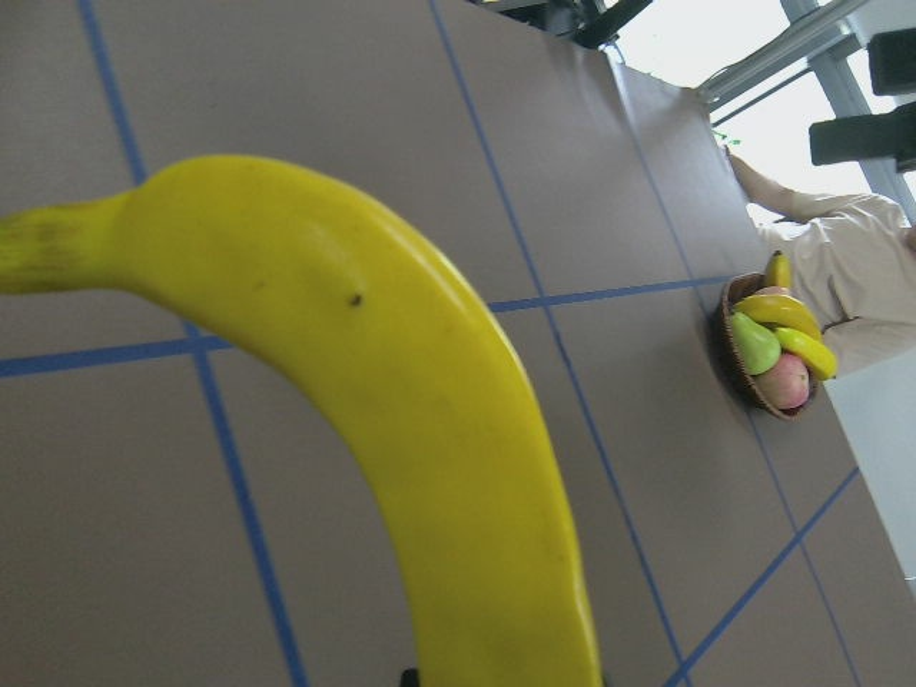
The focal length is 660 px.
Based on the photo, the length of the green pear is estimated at 3.5 inches.
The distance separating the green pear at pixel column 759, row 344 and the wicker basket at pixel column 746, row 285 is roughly 6.2 inches.
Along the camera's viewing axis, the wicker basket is 41.4 inches out.
